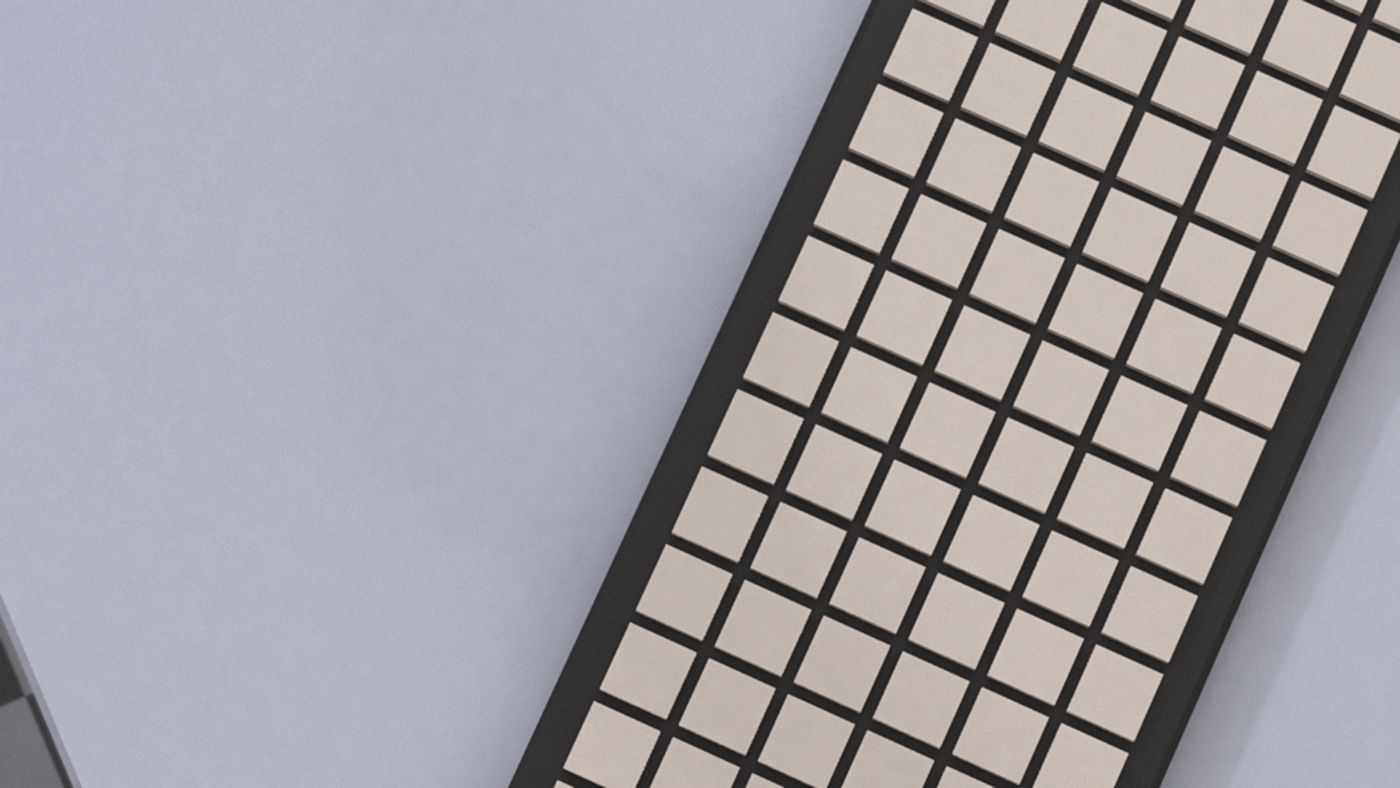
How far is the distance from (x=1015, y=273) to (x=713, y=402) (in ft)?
0.24

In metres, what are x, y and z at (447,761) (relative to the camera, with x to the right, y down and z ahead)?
(-0.056, 0.082, 1.024)

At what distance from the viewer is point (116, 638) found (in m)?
1.03

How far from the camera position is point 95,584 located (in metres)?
1.03

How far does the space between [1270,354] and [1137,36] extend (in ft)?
0.26

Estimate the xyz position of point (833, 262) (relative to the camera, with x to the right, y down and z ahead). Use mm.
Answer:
(30, -29, 1026)

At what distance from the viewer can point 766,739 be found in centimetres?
101.2

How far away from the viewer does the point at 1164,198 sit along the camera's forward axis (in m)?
1.03

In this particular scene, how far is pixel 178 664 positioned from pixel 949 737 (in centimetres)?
17.2

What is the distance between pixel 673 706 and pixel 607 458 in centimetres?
6.1

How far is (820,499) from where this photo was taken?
40.05 inches

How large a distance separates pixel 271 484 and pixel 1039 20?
0.20 m

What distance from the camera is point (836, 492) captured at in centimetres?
101.8

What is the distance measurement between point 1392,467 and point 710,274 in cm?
15.9

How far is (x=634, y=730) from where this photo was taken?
1.01m

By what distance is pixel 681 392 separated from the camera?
1.04 m

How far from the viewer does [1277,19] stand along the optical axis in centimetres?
103.8

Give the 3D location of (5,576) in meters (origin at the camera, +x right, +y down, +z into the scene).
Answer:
(-0.155, 0.041, 1.030)
